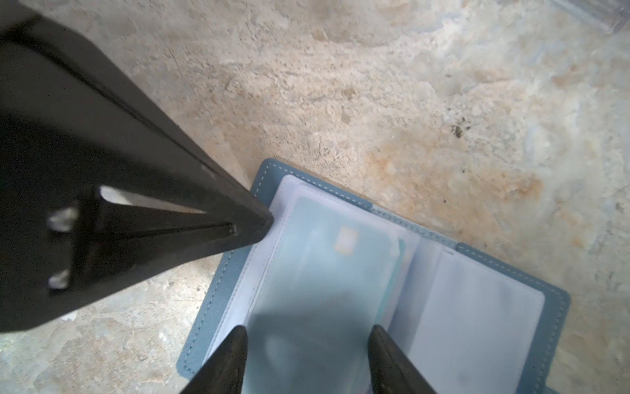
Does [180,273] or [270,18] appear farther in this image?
[270,18]

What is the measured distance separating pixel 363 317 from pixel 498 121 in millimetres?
119

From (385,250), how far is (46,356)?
0.17 m

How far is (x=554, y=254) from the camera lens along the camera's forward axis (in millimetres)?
117

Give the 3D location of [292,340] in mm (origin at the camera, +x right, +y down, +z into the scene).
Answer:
(-10, 60, 95)

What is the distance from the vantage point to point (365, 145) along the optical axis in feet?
0.40

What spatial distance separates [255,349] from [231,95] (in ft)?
0.39

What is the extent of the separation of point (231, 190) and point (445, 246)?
10.2cm

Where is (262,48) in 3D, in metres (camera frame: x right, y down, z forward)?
(-0.030, -0.076, 0.125)

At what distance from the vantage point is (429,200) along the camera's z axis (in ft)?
0.39

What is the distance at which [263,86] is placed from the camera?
12.2 centimetres

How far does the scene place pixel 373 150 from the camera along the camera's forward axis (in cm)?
12.0

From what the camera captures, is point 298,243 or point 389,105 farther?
point 389,105

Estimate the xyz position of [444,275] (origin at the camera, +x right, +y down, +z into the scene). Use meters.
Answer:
(0.061, 0.035, 0.105)

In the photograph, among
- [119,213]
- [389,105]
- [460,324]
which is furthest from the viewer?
[389,105]

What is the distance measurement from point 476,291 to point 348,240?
64mm

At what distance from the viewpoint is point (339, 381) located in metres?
0.09

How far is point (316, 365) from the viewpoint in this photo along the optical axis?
0.09 meters

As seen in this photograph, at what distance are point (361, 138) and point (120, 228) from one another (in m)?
0.11

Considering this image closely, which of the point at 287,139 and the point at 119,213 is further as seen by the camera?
the point at 287,139

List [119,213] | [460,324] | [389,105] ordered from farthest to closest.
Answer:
1. [389,105]
2. [460,324]
3. [119,213]

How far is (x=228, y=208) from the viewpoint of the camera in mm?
75

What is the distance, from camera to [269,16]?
128mm
